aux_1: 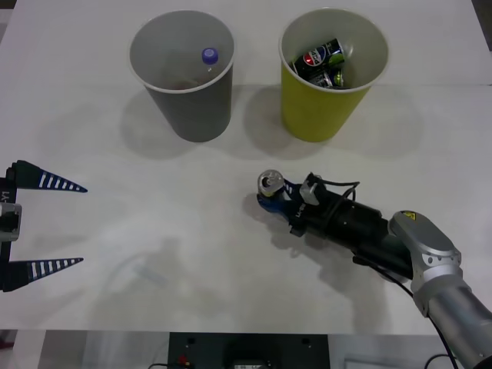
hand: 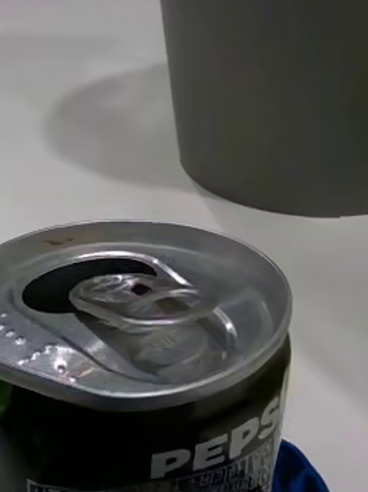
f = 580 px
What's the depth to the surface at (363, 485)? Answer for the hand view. about 178 mm
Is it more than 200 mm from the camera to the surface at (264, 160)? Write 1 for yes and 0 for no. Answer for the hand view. 1
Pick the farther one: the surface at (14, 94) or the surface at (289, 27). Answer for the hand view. the surface at (14, 94)
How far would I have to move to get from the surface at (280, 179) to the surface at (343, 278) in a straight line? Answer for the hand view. about 62 mm
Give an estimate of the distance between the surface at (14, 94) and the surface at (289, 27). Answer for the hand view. about 286 mm
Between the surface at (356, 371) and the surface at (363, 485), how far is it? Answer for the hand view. about 48 mm
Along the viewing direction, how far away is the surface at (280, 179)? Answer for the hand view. about 296 mm
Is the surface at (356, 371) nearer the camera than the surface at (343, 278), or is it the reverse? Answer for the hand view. the surface at (356, 371)
